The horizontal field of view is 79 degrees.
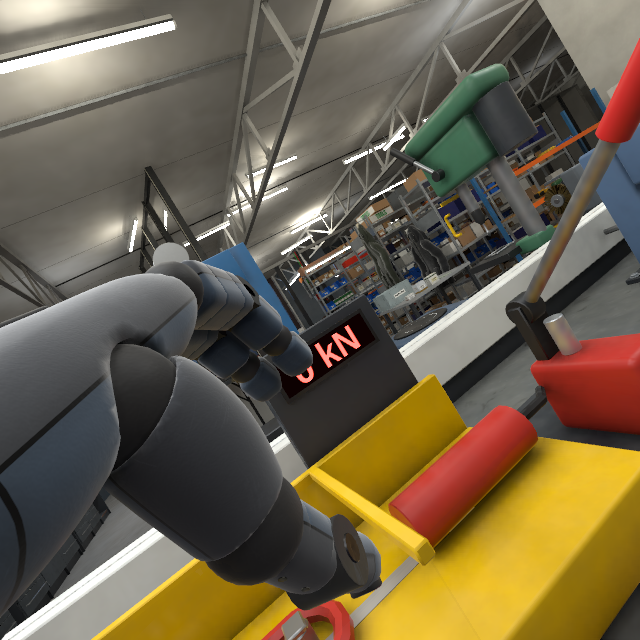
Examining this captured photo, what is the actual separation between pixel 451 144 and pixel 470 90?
18.7 centimetres

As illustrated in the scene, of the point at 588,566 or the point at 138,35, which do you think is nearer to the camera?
the point at 588,566

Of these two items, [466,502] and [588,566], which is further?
[466,502]

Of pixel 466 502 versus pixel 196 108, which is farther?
pixel 196 108

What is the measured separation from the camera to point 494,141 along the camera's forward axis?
121.7 cm

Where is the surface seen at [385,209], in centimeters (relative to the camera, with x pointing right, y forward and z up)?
(108.3, 635.9, 182.8)

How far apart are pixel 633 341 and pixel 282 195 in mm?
7141

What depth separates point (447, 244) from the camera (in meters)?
5.234

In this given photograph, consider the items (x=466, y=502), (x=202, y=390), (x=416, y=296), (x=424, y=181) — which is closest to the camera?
(x=202, y=390)

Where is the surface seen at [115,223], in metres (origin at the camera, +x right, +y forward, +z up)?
(-2.450, 4.607, 1.156)

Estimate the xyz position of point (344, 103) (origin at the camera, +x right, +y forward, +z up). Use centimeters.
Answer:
(32.6, 511.3, 287.9)

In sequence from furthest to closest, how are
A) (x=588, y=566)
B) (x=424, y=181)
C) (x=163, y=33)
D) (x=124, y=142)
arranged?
(x=424, y=181) → (x=124, y=142) → (x=163, y=33) → (x=588, y=566)

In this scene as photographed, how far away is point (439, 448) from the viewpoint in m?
0.538

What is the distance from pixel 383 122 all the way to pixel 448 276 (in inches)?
134.99

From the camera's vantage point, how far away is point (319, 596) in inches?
3.77

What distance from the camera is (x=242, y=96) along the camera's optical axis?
12.037ft

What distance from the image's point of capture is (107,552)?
4.995 metres

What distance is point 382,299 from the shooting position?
15.207ft

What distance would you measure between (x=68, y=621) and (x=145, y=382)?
74.0 centimetres

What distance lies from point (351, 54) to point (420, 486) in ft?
15.887

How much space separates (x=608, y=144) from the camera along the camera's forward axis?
33.9 centimetres

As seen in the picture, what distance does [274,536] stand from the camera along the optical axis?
0.077m

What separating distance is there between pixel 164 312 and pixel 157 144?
4.257 metres
